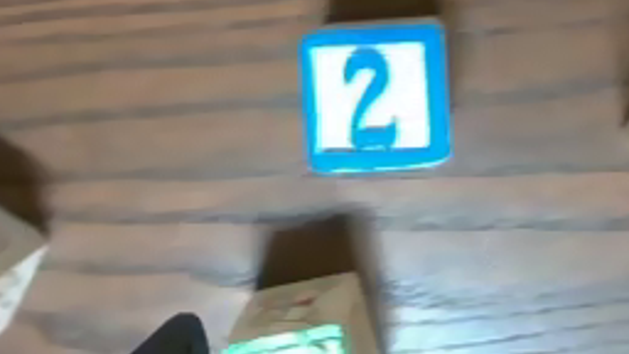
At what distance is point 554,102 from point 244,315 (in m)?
0.091

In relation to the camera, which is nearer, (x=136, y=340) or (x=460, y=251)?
(x=460, y=251)

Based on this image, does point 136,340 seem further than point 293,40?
Yes

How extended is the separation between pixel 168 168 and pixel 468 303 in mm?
83

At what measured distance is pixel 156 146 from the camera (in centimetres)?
20.9

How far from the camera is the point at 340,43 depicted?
6.45 inches

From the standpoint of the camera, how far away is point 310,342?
7.15 inches

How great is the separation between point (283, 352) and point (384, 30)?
0.074 m

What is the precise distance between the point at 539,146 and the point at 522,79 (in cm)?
1.7

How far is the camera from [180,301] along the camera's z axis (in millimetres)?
218

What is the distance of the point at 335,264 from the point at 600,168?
0.071 metres

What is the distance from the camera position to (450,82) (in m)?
0.192

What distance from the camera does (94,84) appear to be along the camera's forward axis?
8.16 inches

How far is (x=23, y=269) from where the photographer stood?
212mm

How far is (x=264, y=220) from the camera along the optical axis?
209 mm

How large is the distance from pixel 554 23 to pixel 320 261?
84mm

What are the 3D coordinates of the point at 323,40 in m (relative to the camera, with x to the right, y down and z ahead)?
(0.002, -0.028, 0.164)

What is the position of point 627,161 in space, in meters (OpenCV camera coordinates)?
(0.077, -0.004, 0.189)

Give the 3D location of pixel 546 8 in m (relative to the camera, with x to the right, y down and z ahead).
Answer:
(0.056, -0.040, 0.183)

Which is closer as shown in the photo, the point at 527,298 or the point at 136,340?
the point at 527,298

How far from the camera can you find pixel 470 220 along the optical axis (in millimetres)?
200
